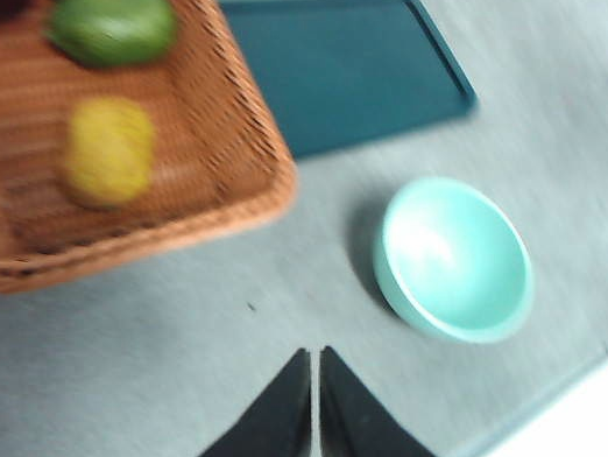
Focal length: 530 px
- nearest pick (the spot at (x=474, y=310), the golden oval fruit @ (x=107, y=149)): the golden oval fruit @ (x=107, y=149)
- camera depth of the green fruit @ (x=113, y=21): 34.3 cm
- camera range to the spot at (x=191, y=324): 33.8 cm
- the spot at (x=530, y=115) observed depth: 55.3 cm
- far object the spot at (x=251, y=317) vs the spot at (x=277, y=96): the spot at (x=277, y=96)
